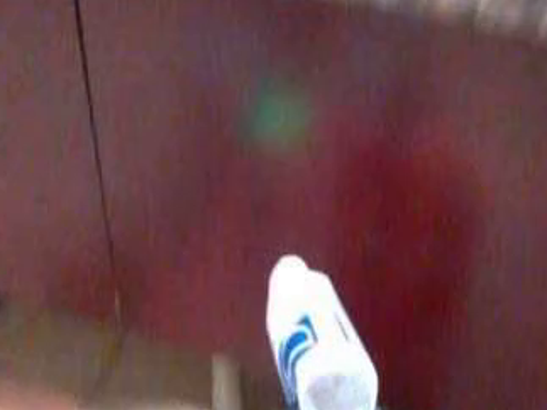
the surface at (2, 277) or the surface at (158, 148) nearer camera: The surface at (158, 148).
depth of the surface at (33, 129): 25 inches.
Distance (the surface at (0, 165), the surface at (222, 31)): 13 inches.
